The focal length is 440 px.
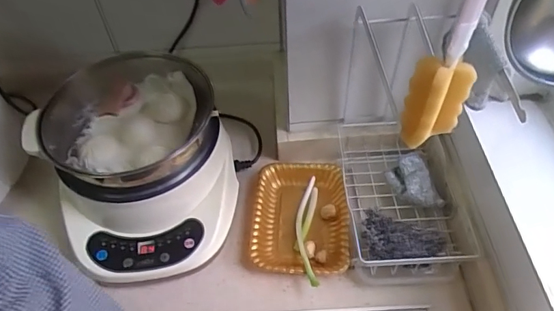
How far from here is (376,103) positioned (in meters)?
0.671

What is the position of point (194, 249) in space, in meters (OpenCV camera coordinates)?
(-0.114, 0.131, 0.608)

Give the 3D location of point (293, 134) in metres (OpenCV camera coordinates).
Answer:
(0.028, -0.034, 0.725)

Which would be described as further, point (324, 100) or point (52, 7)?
point (52, 7)

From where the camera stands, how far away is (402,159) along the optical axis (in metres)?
0.669

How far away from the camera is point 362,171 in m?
0.704

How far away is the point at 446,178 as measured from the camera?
638 millimetres

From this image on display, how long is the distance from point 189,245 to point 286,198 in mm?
174

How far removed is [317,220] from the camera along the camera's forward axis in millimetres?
674

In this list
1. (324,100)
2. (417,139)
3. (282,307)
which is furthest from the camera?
(324,100)

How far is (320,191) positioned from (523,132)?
304 millimetres

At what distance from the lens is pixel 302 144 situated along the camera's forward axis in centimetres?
73.6

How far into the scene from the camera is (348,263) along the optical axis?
606 millimetres

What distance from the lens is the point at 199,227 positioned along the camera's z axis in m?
0.620

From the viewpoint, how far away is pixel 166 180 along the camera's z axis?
1.897ft

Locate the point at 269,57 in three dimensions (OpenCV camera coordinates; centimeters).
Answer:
(-1.4, -19.0, 85.0)

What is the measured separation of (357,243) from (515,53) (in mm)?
336

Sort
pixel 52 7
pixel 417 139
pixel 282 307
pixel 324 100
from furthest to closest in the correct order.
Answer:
1. pixel 52 7
2. pixel 324 100
3. pixel 282 307
4. pixel 417 139

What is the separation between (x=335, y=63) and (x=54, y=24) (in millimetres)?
629

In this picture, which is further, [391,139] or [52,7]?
[52,7]

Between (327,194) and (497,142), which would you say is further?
(327,194)

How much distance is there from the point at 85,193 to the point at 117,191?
4.2 cm

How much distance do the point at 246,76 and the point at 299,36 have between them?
11.81 inches
